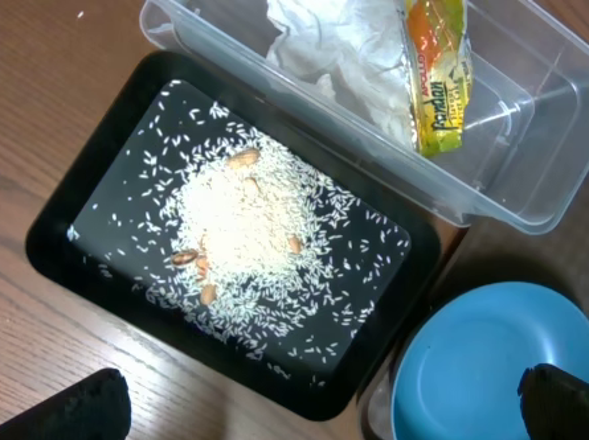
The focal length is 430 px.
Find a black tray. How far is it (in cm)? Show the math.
Location: (73, 266)
Edge pixels: (85, 145), (398, 327)
Size in the image = sqrt((398 - 85)^2 + (327 - 145)^2) = 362 px
True size: about 29.8 cm
Distance from the camera = focal length * true size / size in the image = 430 * 29.8 / 362 = 35.4 cm
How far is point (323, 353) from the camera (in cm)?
37.9
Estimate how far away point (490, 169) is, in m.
0.389
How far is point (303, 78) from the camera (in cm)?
34.1
